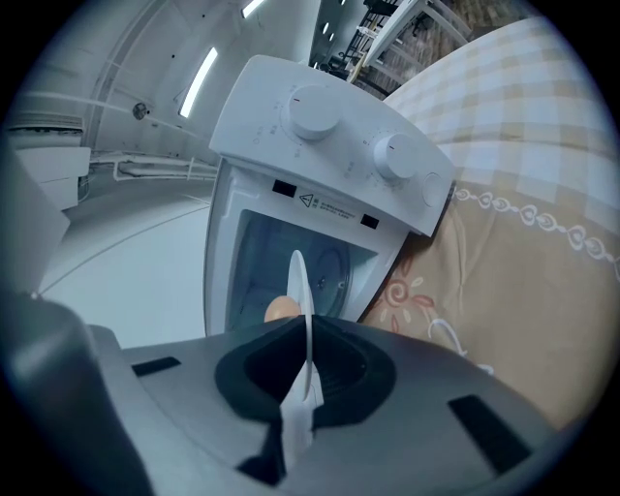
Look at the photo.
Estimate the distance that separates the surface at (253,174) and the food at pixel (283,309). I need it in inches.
5 inches.

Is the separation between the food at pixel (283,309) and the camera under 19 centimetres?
Yes.

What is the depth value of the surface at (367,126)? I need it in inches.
4 inches.

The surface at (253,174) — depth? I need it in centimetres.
13 centimetres.

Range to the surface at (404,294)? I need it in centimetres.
18 centimetres.

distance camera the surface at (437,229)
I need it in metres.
0.15 metres.

